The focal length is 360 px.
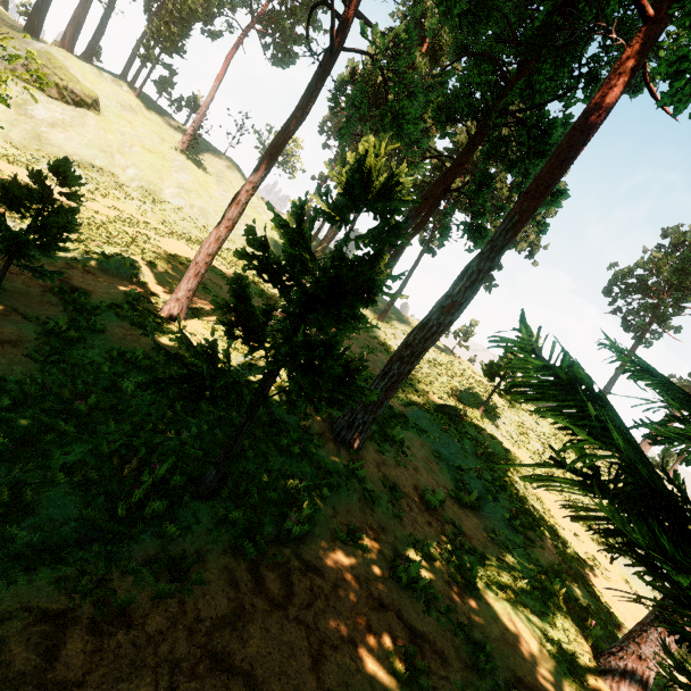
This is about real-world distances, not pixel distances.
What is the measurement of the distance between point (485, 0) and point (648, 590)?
23.2 meters

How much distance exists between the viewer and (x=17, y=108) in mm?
29611

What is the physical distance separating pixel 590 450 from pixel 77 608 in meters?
34.0

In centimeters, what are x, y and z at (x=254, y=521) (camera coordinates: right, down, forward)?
(-158, 303, 633)

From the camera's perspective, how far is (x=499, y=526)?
11670 millimetres

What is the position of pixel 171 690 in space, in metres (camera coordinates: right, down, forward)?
(-1.87, 3.71, 3.97)

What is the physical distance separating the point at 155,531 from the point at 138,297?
9.71 metres

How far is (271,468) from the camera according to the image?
24.6 ft

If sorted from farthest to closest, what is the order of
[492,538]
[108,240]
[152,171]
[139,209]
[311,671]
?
[152,171] > [139,209] > [108,240] > [492,538] > [311,671]

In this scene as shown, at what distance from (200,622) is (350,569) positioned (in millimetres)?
2929

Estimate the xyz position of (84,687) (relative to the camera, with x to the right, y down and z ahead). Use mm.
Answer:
(-2585, 3386, 3663)

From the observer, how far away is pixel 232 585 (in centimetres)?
535

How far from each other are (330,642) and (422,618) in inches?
86.7

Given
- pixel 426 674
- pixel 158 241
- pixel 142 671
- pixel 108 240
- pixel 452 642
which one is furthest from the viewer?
pixel 158 241

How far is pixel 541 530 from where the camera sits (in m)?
12.9

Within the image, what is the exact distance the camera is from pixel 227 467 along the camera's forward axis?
698 centimetres

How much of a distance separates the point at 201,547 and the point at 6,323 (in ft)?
21.5

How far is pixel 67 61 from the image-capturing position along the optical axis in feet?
127

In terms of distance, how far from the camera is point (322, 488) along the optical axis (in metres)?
8.16

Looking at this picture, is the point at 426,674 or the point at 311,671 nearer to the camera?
the point at 311,671

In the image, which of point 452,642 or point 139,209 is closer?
point 452,642

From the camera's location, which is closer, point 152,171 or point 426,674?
point 426,674

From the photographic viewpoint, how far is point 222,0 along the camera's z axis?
42667mm
